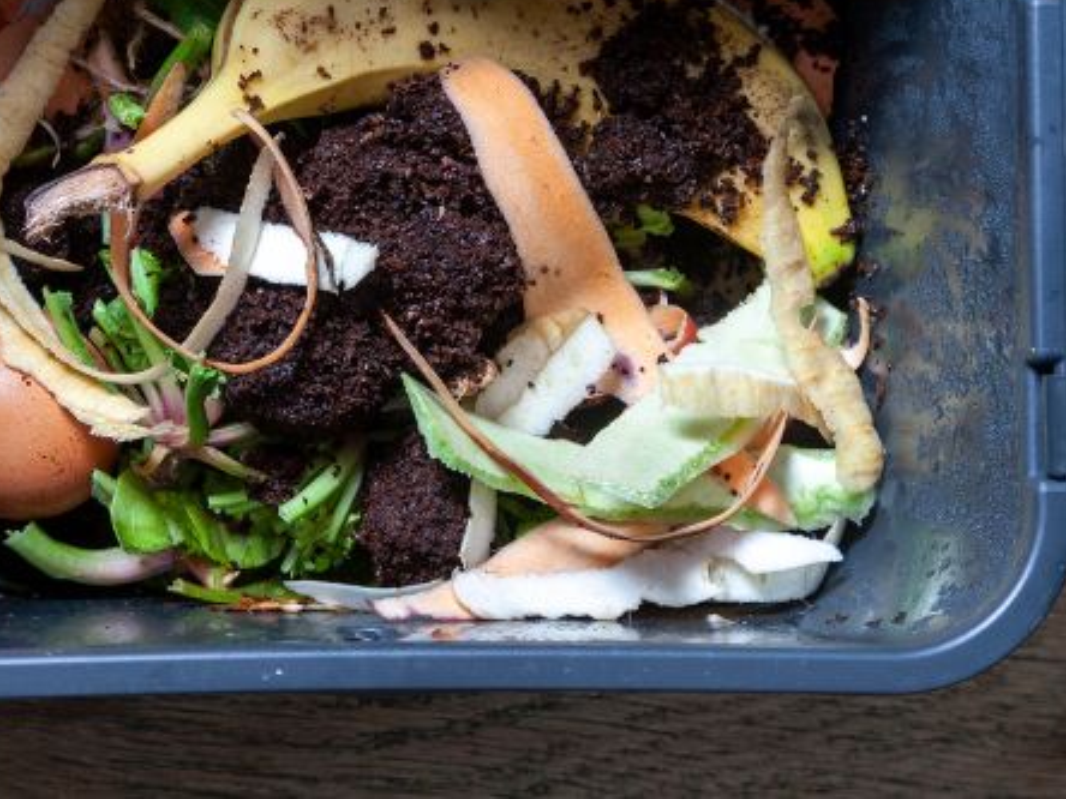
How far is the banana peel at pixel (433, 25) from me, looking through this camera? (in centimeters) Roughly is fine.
53 cm or so.
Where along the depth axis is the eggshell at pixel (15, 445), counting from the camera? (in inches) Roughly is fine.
It's roughly 21 in from the lens.
